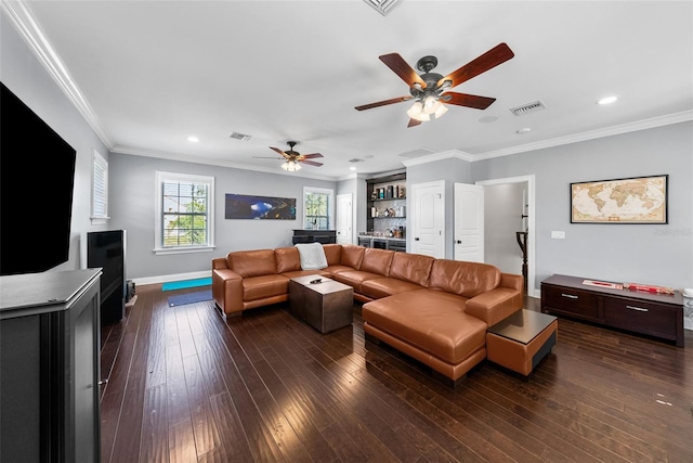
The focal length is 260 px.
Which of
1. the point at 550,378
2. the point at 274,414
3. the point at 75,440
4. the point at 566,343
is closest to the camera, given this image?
the point at 75,440

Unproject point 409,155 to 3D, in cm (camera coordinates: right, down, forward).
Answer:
(133, -159, 541)

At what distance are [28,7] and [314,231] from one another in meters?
5.67

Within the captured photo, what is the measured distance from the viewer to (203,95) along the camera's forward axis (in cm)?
292

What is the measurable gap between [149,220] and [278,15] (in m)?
5.21

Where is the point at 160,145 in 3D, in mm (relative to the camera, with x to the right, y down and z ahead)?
(-3523, -1623, 4898)

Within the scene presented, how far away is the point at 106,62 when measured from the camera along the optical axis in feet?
7.66

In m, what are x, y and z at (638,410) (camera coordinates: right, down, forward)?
(2.09, 1.28, 1.85)

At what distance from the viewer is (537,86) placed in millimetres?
2656

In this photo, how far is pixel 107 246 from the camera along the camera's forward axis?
3.31 metres

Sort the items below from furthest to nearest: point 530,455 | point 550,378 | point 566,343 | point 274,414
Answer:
1. point 566,343
2. point 550,378
3. point 274,414
4. point 530,455

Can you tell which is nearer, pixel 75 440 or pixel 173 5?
pixel 75 440

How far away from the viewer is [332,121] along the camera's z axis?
3.64 meters

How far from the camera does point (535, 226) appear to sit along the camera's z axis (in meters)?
4.47

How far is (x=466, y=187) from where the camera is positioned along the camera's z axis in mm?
5031

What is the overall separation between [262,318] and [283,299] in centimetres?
45

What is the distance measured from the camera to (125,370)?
230 centimetres

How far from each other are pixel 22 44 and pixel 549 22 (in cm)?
383

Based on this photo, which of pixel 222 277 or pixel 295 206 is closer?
pixel 222 277

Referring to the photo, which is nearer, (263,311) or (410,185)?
(263,311)

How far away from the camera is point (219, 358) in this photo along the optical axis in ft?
8.29

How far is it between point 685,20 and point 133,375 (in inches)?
197

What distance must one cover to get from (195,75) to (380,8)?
189 cm
